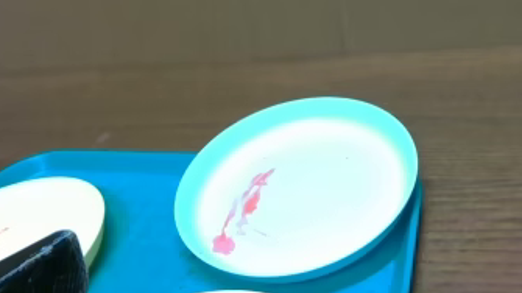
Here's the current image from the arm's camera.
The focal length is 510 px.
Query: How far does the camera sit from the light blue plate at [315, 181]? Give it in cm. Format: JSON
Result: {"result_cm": 40.1}
